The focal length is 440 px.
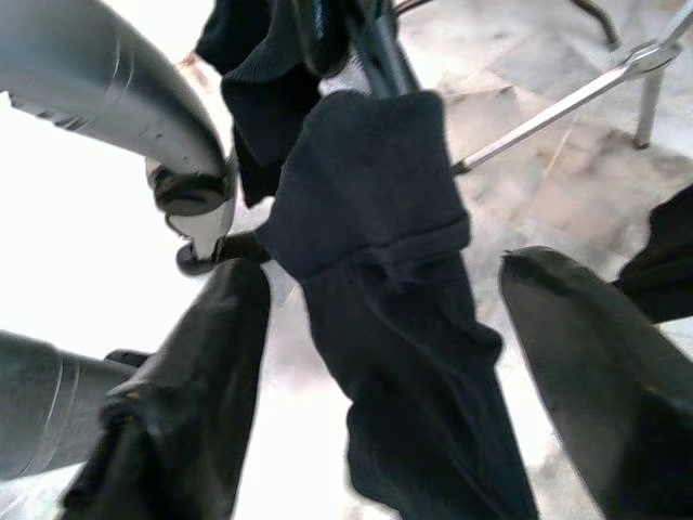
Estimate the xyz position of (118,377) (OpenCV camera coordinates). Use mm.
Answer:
(-179, 96, 342)

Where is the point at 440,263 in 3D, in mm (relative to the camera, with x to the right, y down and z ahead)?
(25, 2, 120)

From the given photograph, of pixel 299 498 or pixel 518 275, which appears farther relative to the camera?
pixel 299 498

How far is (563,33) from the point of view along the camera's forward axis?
1077mm

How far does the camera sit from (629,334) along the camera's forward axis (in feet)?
0.215

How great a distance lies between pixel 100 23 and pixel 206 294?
12.64 inches

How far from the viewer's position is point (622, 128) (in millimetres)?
1012

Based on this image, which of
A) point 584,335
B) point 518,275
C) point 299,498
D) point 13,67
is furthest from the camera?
point 299,498

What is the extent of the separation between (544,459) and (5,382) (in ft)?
2.717

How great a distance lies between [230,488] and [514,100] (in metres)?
1.096

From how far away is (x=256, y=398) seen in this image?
0.089 metres

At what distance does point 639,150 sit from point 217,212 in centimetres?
96.1

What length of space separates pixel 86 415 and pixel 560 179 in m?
0.965

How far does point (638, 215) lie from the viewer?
3.127 ft

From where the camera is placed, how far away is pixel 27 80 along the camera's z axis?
0.289 m

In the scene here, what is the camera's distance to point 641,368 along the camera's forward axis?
6.2cm

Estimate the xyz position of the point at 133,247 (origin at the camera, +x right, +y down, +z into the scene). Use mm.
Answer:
(-415, -15, 847)

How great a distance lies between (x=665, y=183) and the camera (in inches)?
38.66

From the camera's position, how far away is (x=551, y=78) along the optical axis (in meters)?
1.036

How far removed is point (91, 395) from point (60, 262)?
24.76 inches

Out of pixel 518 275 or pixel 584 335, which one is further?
pixel 518 275

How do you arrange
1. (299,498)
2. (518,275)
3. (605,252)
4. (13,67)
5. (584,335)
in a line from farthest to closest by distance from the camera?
(605,252) → (299,498) → (13,67) → (518,275) → (584,335)
